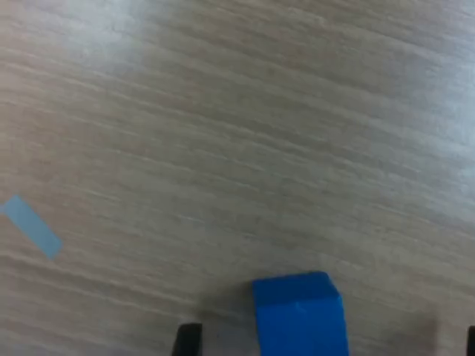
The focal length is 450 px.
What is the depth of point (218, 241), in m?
0.155
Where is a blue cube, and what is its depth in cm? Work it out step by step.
Location: (299, 307)
Endpoints: (257, 323), (343, 312)
Apparent size = sqrt((343 - 257)^2 + (323 - 312)^2) = 87 px
Actual size ≈ 2.5 cm
Distance from the camera = focal length * actual size / apparent size = 450 * 2.5 / 87 = 12.9 cm
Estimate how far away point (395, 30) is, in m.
0.151
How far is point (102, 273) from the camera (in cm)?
15.5
